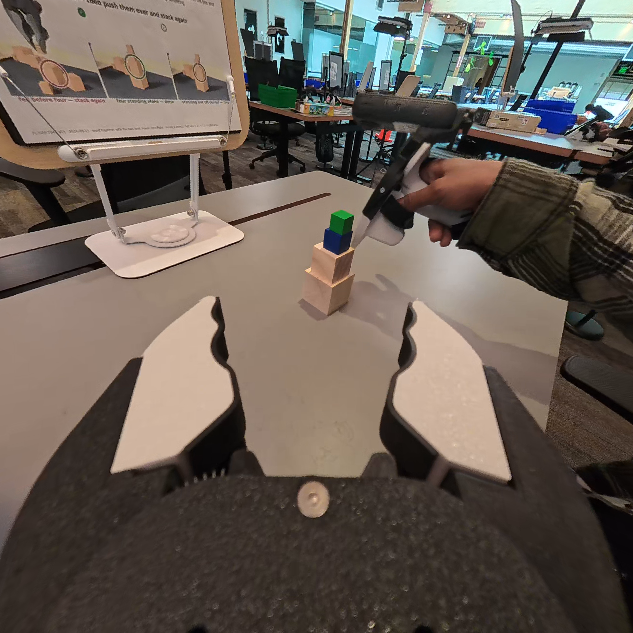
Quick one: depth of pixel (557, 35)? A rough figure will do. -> 186 cm
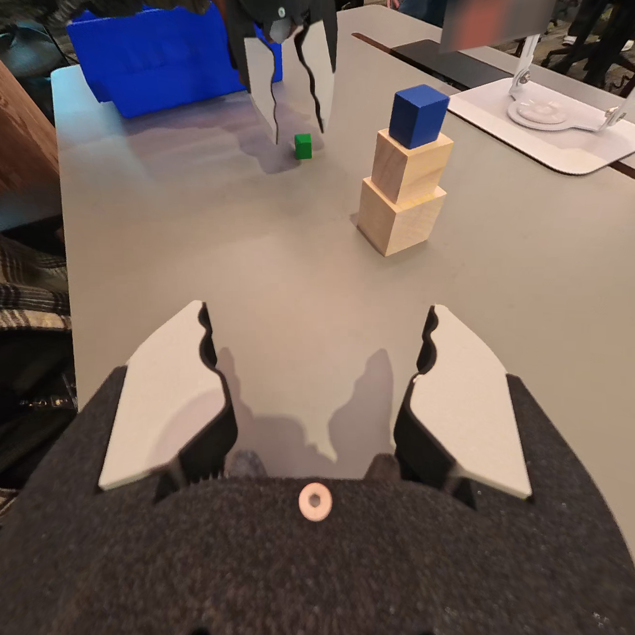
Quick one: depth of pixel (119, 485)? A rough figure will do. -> 5 cm
